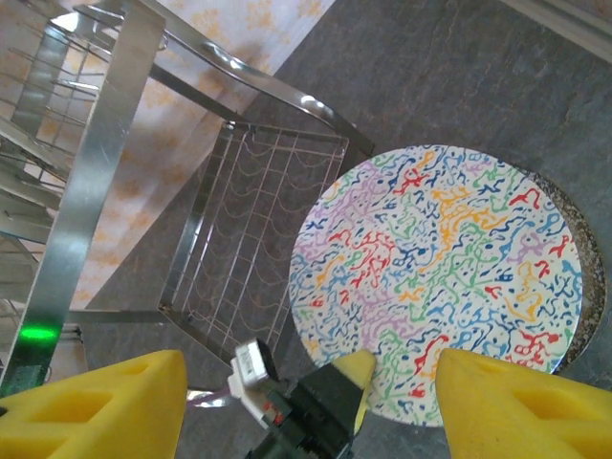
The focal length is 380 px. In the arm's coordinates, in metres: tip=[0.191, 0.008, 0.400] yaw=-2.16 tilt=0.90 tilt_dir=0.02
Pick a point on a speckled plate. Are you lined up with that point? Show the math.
Speckled plate: at (434, 249)
Spot straight below the gripper: (498, 334)
Error right in the picture ≈ -0.046 m
Error up in the picture ≈ 0.074 m
Picture right, in the arm's axes = (cos(yaw), sin(yaw)) = (cos(-2.16), sin(-2.16)) = (-0.556, -0.831)
Picture up, in the arm's axes = (-sin(yaw), cos(yaw)) = (0.831, -0.556)
Move = error right * picture right + error up * picture up = -0.046 * (-0.556, -0.831) + 0.074 * (0.831, -0.556) = (0.087, -0.003) m
New position = tip + move = (0.191, 0.008) + (0.087, -0.003) = (0.278, 0.005) m
Length of the move = sqrt(0.087^2 + (-0.003)^2) = 0.087 m
Lined up (within 0.02 m)? 0.087 >= 0.02, so no
